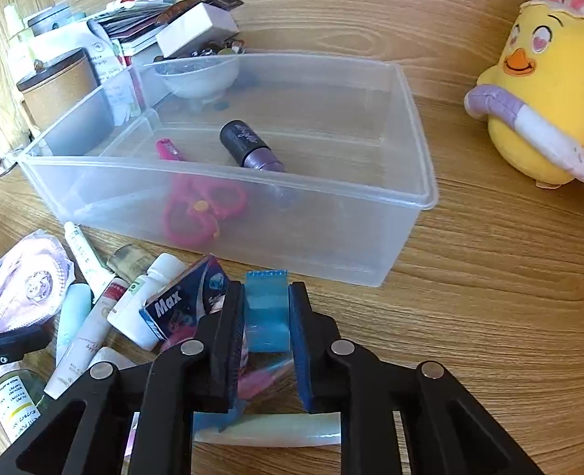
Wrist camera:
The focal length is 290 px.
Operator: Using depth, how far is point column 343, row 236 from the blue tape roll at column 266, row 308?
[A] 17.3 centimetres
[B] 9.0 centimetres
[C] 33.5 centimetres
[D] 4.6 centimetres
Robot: [D]
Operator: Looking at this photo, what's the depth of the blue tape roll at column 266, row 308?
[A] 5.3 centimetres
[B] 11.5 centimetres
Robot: [B]
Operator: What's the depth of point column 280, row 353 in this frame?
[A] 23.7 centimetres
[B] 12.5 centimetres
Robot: [B]
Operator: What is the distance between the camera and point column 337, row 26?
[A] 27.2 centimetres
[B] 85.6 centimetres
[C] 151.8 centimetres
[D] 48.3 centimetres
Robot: [A]
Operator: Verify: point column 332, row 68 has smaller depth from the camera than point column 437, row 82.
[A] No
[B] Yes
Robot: [B]
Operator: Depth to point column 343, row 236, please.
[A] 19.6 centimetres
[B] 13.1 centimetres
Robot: [B]
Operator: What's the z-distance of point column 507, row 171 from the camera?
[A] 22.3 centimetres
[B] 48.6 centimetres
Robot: [A]
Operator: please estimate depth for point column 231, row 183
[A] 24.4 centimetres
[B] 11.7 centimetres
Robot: [B]
